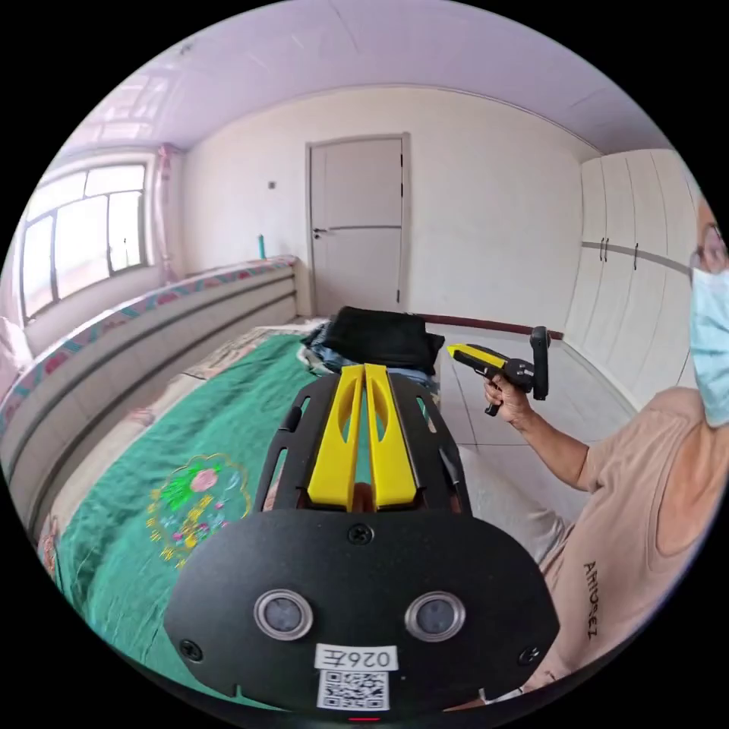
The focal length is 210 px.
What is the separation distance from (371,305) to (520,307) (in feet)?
6.79

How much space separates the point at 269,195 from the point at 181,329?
2.26 m

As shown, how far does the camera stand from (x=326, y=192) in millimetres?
2135

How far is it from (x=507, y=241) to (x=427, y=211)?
41.27 inches

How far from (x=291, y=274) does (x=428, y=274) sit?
73.70 inches

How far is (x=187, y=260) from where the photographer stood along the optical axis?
274.5cm

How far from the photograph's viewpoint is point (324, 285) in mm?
2860

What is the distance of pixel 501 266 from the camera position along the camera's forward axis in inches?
86.32

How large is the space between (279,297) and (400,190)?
2040mm

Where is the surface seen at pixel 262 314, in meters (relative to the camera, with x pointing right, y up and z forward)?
(-1.238, 0.688, 2.325)

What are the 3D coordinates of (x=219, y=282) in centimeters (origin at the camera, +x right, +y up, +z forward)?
(-135.1, 81.5, 159.1)

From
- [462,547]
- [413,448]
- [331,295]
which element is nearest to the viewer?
[462,547]

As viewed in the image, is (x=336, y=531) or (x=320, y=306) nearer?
(x=336, y=531)

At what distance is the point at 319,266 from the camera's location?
2.71 meters

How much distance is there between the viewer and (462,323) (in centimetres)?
277.4

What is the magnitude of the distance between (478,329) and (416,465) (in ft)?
10.31

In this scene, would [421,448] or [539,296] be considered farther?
[539,296]

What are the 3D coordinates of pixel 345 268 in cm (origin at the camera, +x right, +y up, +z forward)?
(-28.6, 138.9, 268.3)

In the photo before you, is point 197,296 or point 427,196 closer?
point 197,296

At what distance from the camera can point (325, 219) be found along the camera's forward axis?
2.34 metres

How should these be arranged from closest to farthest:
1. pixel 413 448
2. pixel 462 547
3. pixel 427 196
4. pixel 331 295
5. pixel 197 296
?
1. pixel 462 547
2. pixel 413 448
3. pixel 197 296
4. pixel 427 196
5. pixel 331 295

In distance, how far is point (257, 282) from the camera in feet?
7.00

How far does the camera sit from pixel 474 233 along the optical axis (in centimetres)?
207.6
